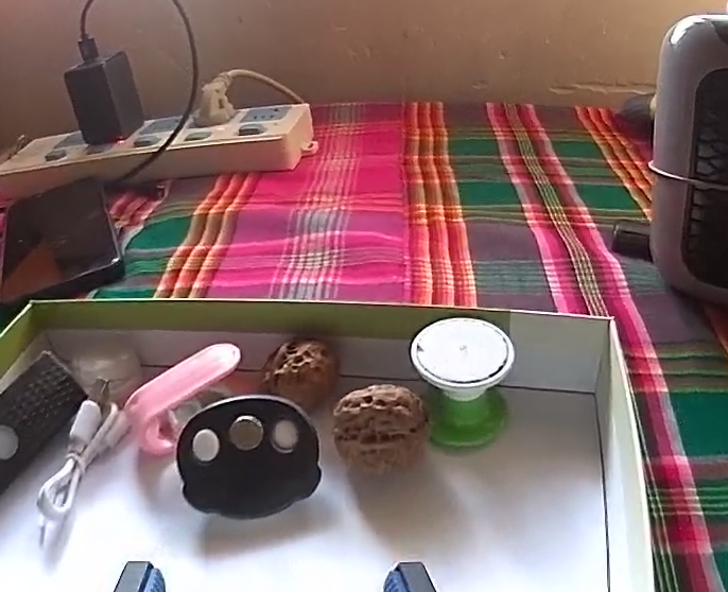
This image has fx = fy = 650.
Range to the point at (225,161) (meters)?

0.441

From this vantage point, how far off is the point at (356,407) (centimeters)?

20.3

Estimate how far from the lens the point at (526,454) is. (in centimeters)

21.4

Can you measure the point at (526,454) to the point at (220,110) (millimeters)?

357

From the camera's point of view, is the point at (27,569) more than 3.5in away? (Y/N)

Y

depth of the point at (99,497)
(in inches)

8.2

